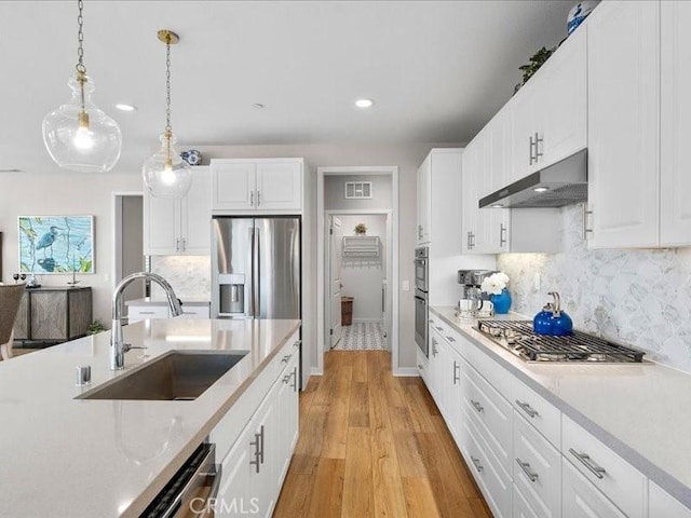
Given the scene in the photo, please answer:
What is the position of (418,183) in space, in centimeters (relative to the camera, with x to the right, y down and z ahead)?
(82, -85, 411)

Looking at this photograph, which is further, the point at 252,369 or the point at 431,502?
the point at 431,502

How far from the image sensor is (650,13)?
3.81 ft

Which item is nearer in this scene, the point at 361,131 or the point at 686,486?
the point at 686,486

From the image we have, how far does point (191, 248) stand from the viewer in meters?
4.12

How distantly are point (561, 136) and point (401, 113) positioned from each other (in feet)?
6.33

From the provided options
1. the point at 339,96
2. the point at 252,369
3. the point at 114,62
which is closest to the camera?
the point at 252,369

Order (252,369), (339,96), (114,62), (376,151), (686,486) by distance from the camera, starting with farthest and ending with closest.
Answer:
1. (376,151)
2. (339,96)
3. (114,62)
4. (252,369)
5. (686,486)

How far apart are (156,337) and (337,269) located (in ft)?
14.4

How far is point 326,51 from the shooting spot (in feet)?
7.73

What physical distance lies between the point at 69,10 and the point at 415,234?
3.43 metres

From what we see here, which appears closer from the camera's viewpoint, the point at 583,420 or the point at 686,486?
the point at 686,486

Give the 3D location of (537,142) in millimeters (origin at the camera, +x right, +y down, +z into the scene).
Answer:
(1012, -613, 1925)

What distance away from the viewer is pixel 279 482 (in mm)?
1952

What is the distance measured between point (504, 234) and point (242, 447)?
2.06m

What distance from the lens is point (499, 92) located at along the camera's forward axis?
2.98 meters

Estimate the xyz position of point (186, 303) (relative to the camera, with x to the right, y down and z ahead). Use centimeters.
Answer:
(-172, 48, 394)

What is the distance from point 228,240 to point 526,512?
321cm

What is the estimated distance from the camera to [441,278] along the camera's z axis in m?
3.46

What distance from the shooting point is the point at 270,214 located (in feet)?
12.6

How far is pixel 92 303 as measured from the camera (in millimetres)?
5918

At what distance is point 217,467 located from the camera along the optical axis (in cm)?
102

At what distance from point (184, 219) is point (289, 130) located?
1.57 meters
